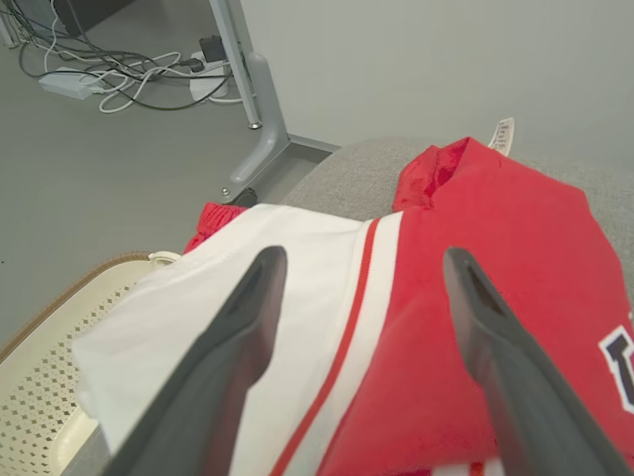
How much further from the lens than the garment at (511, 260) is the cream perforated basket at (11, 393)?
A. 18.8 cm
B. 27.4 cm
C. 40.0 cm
C

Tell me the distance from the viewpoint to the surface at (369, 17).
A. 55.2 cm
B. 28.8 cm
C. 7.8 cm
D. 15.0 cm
A

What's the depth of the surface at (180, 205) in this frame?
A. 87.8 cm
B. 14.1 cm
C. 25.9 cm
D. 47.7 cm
A

